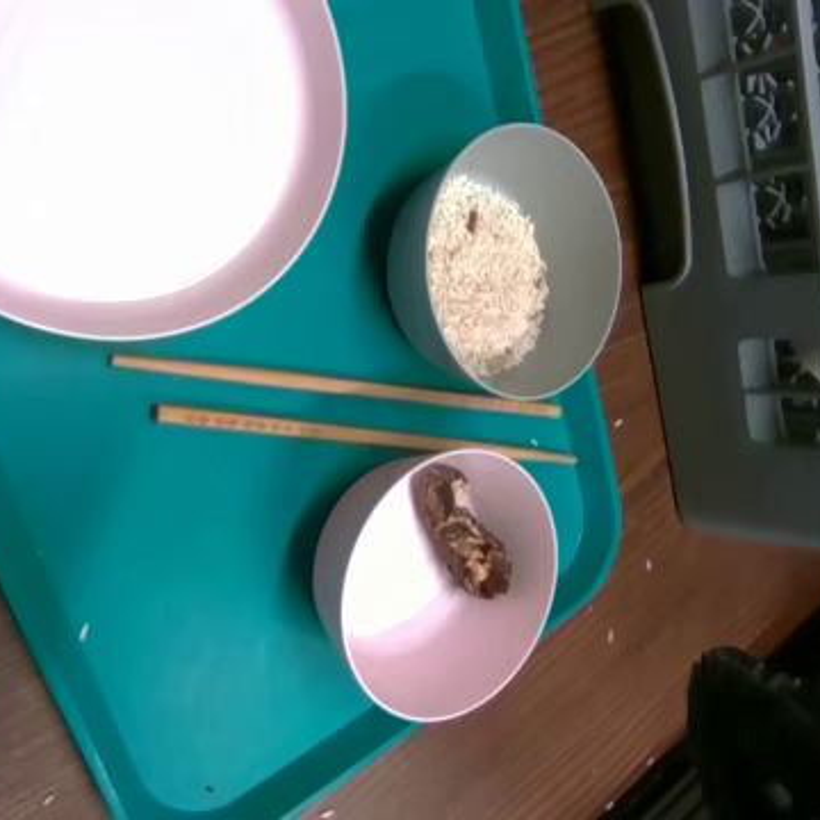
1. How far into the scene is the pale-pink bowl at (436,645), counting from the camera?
It's 35.9 centimeters away.
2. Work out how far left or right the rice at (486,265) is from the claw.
It's 7.0 centimeters right.
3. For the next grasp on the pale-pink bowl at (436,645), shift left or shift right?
My answer: right.
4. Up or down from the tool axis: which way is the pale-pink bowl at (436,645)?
Move the gripper down.
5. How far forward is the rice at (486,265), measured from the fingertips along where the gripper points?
28.0 centimeters from the fingertips.
